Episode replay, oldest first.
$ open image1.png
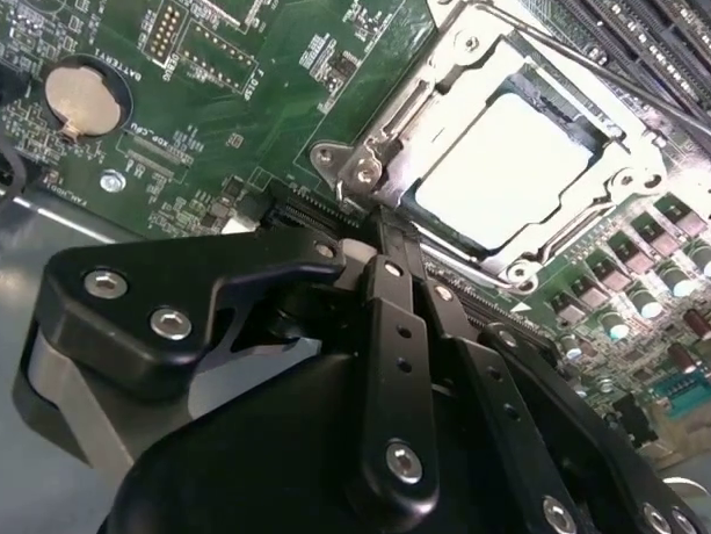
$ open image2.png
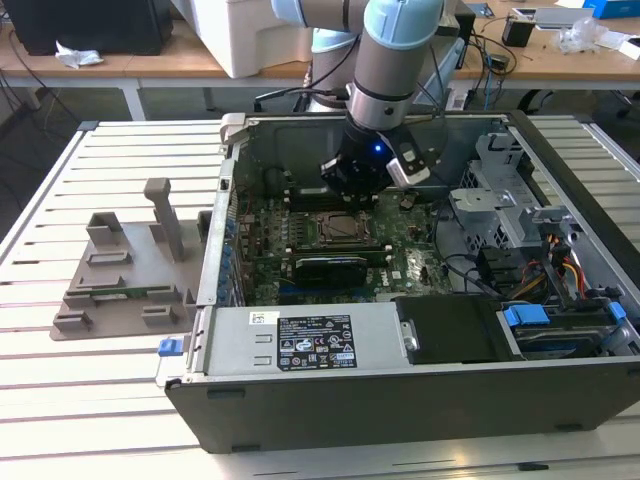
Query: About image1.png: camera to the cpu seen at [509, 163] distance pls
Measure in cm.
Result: The cpu seen at [509, 163] sits about 14.1 cm away.
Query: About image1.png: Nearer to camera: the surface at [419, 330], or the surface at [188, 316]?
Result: The surface at [188, 316], I think.
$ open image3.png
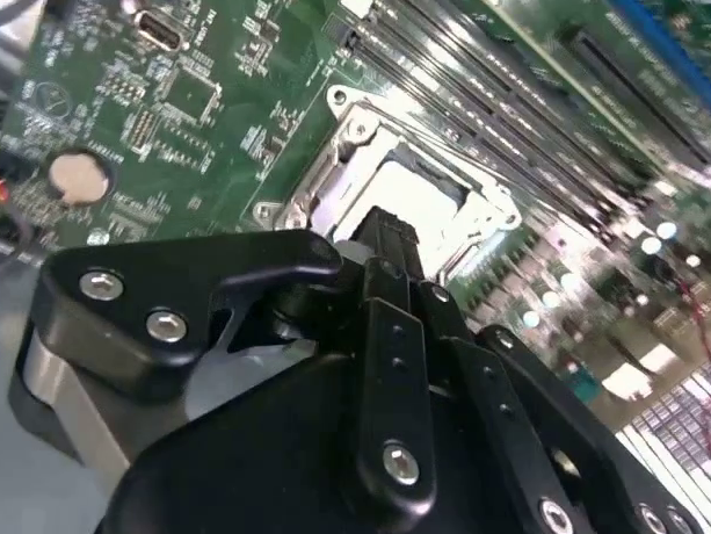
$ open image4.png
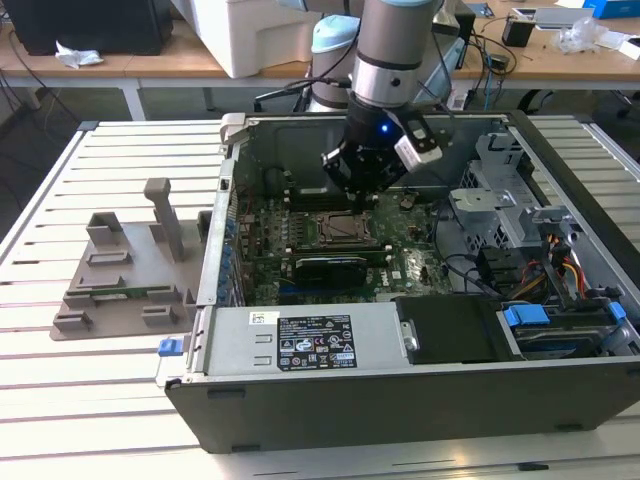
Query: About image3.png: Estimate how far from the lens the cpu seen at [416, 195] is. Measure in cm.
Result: It's roughly 19.1 cm from the lens.
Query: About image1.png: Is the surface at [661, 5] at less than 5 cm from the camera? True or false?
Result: False.
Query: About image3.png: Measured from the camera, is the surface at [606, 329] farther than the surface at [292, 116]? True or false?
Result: True.
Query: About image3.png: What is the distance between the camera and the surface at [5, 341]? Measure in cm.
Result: Maybe 15.3 cm.
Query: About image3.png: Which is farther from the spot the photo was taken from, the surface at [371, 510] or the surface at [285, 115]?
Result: The farther one is the surface at [285, 115].
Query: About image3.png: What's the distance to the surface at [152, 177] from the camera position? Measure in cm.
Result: Estimated at 18.2 cm.
